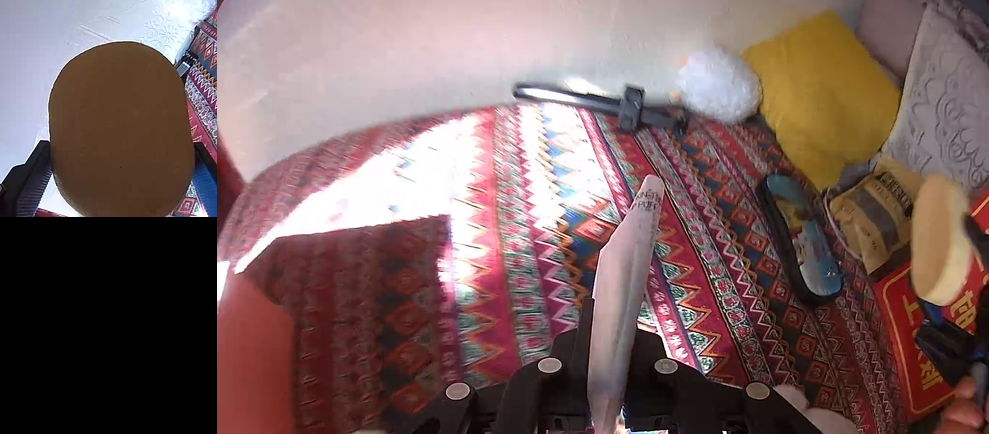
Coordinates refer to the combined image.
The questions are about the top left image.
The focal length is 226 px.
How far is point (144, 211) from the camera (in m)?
0.089
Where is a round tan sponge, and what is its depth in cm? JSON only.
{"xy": [121, 133], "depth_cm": 9.6}
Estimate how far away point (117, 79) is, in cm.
10.2
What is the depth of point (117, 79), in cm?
10.2
